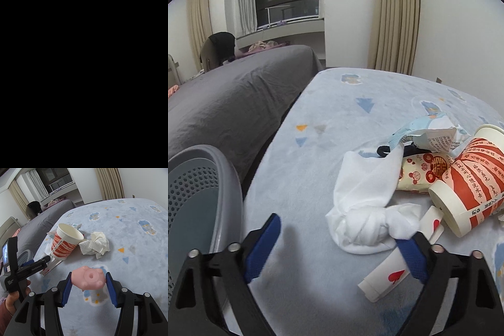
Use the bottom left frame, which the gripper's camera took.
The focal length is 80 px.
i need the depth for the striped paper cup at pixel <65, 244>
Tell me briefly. It's 17.4 cm away.
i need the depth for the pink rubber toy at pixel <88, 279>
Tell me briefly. It's 9.6 cm away.
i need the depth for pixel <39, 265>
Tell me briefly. It's 17.0 cm away.
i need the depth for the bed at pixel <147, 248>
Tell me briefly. It's 15.1 cm away.
